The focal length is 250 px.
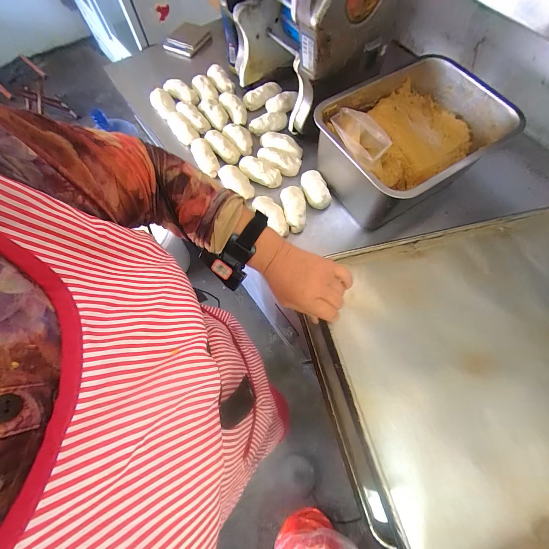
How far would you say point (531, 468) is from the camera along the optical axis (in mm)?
324

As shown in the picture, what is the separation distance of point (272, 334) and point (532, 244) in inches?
39.49

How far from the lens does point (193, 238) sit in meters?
0.339

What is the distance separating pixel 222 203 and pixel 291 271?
120mm

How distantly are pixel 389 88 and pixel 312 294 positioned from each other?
0.554 meters

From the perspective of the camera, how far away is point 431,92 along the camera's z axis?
0.588 meters

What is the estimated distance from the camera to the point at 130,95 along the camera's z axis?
28.28 inches

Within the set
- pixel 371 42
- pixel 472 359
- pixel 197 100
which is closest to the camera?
pixel 472 359

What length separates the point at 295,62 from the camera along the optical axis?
1.696 ft

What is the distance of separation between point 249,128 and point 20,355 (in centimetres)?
67.2

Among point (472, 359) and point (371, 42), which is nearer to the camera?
point (472, 359)

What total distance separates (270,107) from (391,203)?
0.460 m

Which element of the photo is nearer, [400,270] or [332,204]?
[400,270]

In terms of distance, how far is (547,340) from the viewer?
0.395 m

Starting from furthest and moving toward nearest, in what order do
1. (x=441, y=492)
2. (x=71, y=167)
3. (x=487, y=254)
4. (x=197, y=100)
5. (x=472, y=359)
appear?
(x=197, y=100)
(x=487, y=254)
(x=472, y=359)
(x=441, y=492)
(x=71, y=167)

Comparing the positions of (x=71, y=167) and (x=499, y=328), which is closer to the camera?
(x=71, y=167)

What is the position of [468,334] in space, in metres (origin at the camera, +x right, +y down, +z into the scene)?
(0.305, 0.094, 0.397)

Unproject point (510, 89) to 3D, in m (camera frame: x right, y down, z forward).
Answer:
(0.646, -0.506, 0.689)

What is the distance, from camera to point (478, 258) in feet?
1.445

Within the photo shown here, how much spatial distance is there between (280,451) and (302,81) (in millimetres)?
1287

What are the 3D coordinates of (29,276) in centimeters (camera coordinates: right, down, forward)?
(-14.8, 0.1, 15.2)

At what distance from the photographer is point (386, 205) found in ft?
1.538

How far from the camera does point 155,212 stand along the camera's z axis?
1.006 feet
